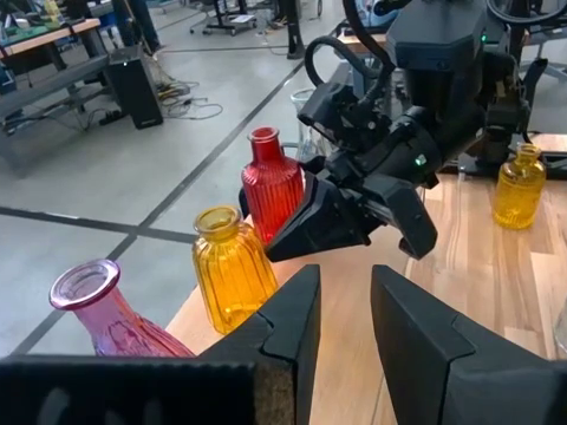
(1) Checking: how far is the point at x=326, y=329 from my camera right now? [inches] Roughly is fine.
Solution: I'd say 20 in.
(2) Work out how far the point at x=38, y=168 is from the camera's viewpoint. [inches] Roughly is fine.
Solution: The camera is 129 in from the point at x=38, y=168.
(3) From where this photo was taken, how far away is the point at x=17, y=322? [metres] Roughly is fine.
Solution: Depth: 1.87 m.
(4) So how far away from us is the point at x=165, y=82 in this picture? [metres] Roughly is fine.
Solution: The depth is 4.38 m.
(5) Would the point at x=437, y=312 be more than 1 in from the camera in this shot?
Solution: yes
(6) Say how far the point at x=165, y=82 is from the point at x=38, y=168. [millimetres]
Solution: About 1699 mm apart.
